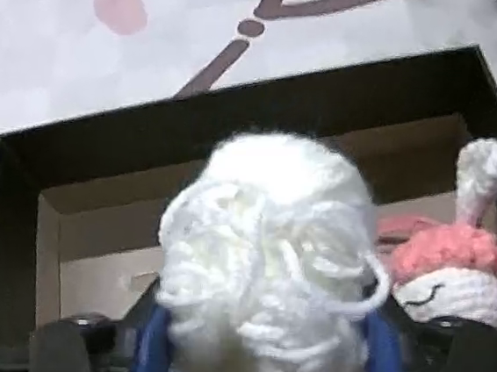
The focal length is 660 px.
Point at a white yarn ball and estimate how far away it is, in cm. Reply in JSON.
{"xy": [274, 276], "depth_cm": 11.9}
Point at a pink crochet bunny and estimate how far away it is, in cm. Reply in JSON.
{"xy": [452, 269], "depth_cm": 21.7}
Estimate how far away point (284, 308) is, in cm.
11.7
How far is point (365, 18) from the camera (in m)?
0.352
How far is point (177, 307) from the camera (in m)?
0.120
